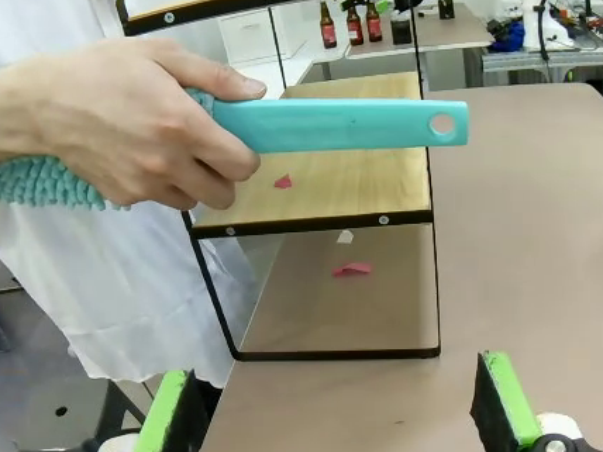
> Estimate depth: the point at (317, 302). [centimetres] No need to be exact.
57 centimetres.
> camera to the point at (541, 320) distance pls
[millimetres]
467 millimetres.
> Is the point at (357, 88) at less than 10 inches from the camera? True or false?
False.
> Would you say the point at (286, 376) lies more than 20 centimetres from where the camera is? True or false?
True.
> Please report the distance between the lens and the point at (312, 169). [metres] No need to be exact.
0.48 metres.
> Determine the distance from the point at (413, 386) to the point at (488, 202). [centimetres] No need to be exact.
33 centimetres.
